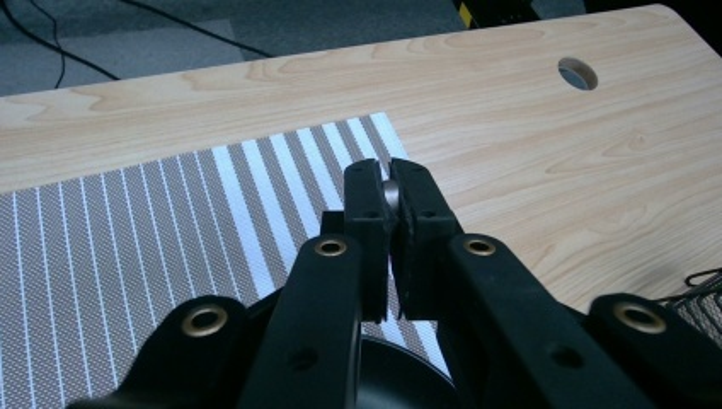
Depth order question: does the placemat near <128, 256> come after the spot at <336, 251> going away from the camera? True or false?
true

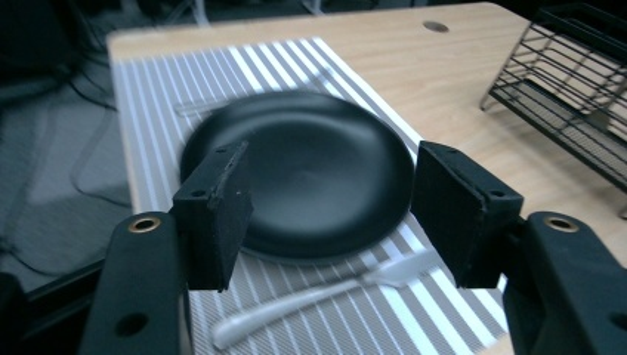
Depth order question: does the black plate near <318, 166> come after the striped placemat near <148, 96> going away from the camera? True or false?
false

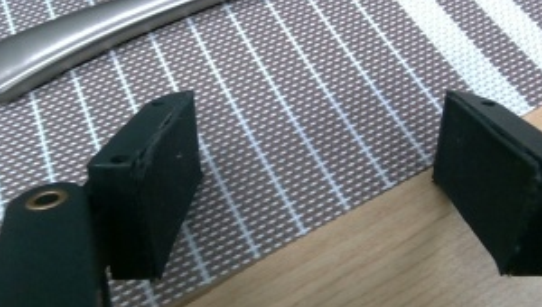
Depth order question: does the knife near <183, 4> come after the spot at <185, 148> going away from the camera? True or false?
true

